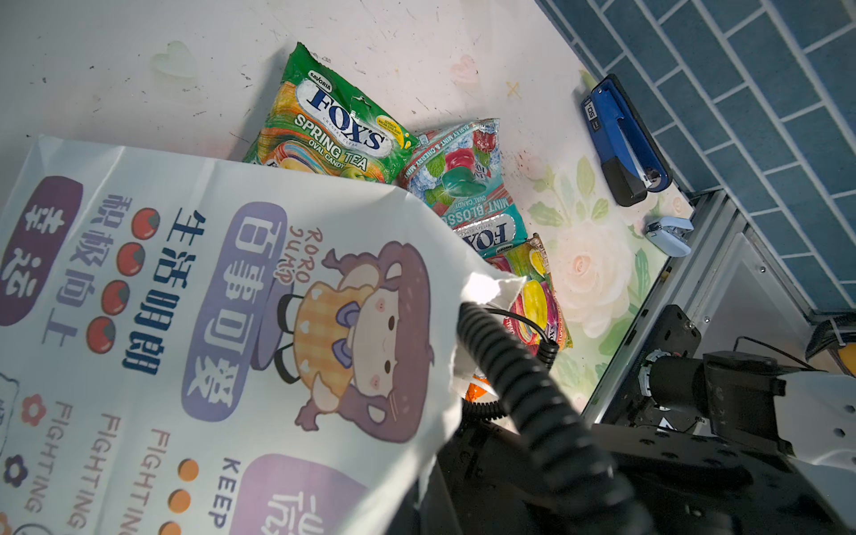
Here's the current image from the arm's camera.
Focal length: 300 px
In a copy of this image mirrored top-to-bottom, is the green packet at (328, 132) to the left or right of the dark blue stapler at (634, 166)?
left
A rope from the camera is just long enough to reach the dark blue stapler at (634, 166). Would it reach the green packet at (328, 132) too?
yes
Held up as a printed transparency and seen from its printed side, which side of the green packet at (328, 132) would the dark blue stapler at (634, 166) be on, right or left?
right
